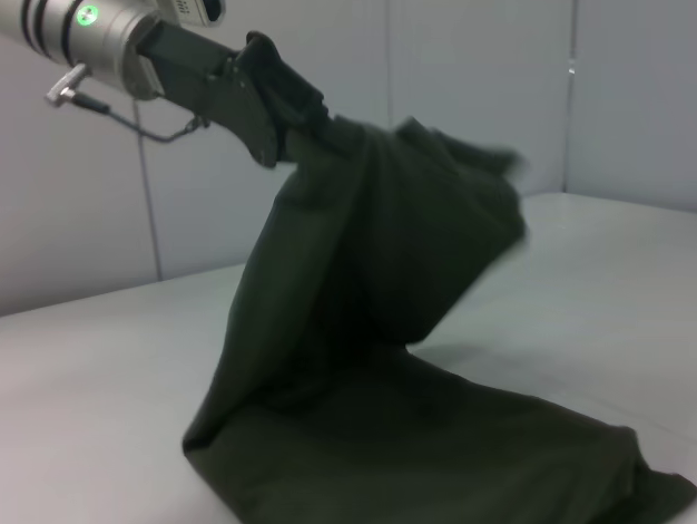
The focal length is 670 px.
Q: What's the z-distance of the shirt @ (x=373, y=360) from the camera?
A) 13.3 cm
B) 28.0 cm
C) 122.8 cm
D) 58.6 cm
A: D) 58.6 cm
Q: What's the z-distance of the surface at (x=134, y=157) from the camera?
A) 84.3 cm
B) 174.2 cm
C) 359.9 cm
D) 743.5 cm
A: A) 84.3 cm
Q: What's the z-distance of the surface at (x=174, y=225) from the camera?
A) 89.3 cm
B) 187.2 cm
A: A) 89.3 cm
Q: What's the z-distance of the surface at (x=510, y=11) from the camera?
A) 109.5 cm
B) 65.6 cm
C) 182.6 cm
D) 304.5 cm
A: A) 109.5 cm
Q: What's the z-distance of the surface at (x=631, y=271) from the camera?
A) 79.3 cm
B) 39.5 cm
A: A) 79.3 cm
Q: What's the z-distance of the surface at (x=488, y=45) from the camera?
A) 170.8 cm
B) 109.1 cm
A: B) 109.1 cm
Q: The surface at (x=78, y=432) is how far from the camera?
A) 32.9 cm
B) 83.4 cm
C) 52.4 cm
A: C) 52.4 cm
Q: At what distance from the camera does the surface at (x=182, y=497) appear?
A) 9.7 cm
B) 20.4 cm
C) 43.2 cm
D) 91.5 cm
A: C) 43.2 cm
